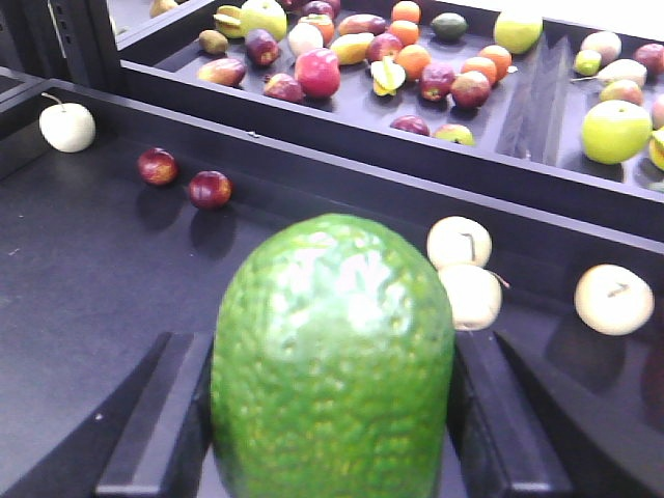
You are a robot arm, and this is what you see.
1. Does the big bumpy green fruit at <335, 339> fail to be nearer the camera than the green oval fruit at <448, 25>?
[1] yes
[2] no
2
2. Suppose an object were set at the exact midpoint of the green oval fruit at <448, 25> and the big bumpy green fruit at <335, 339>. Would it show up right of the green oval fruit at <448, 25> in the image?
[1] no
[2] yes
1
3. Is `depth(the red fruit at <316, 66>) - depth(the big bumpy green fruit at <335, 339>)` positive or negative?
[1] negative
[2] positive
2
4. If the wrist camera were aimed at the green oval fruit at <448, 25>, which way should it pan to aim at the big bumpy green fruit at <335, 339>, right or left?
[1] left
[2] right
1
